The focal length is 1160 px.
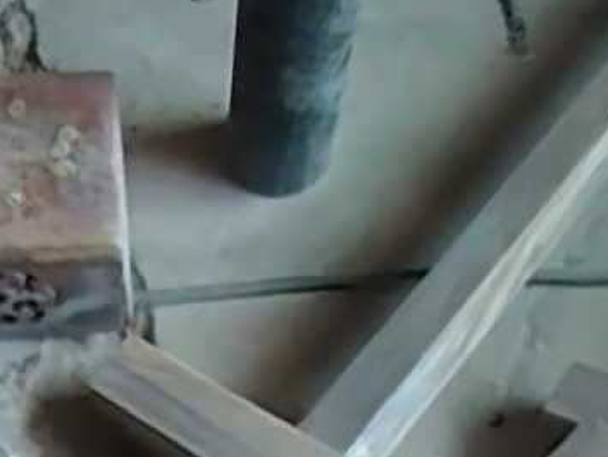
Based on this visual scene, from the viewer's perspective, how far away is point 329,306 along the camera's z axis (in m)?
0.716

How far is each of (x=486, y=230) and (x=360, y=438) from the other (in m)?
0.174

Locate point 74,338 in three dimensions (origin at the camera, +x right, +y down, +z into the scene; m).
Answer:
(-0.137, 0.066, 0.689)

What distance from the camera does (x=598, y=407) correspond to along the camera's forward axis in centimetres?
64.6

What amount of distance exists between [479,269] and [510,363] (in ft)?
0.328

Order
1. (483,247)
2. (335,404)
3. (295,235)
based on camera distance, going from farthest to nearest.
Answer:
(295,235), (483,247), (335,404)

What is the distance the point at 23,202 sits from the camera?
623 millimetres

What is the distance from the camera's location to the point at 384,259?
732 millimetres

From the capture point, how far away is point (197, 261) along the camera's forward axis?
727 millimetres

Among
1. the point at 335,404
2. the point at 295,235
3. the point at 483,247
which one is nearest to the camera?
the point at 335,404

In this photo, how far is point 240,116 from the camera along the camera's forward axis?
0.724m

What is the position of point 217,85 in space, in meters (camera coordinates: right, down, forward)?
(-0.060, -0.099, 0.798)

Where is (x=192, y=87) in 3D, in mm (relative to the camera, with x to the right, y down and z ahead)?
(-78, -98, 799)

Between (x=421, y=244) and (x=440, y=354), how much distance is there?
0.113 metres

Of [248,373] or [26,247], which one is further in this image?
[248,373]

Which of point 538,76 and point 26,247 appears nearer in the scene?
point 26,247

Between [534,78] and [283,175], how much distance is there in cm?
22.2

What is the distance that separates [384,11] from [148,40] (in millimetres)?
185

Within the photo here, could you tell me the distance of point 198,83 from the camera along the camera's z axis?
2.623ft

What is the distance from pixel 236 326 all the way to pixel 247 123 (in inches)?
4.99

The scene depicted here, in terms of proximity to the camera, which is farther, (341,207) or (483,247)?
(341,207)

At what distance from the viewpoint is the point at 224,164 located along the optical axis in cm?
76.6

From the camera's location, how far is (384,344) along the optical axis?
0.628 m
